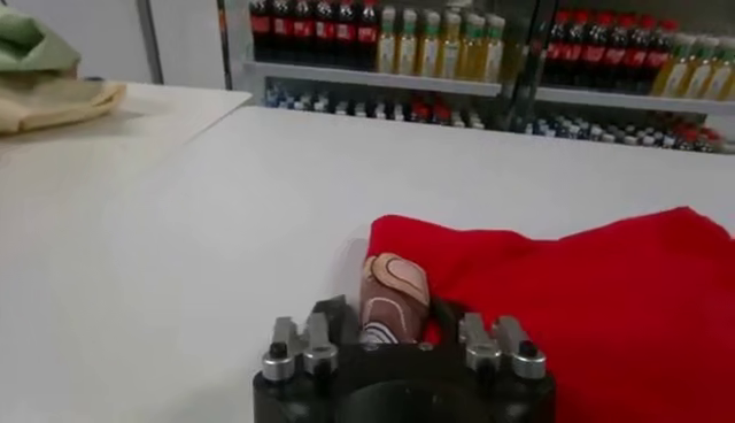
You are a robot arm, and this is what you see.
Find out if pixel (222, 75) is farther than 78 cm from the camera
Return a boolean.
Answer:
True
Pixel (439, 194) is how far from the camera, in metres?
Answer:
0.400 m
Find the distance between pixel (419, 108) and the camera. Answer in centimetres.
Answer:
139.9 cm
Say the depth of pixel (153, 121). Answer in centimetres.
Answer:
52.3 cm
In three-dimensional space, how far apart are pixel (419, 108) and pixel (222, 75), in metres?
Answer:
1.122 m
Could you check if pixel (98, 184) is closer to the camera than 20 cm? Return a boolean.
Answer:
False
